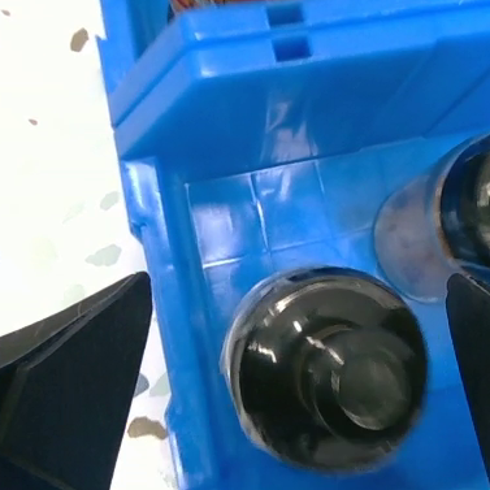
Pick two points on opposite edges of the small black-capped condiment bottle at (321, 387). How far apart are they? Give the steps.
Actual size ≈ 5.4 cm
Endpoints: (312, 468), (336, 268)
Apparent size = sqrt((336 - 312)^2 + (468 - 268)^2) = 201 px
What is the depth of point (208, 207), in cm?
25.4
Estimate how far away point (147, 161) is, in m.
0.202
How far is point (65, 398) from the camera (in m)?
0.098
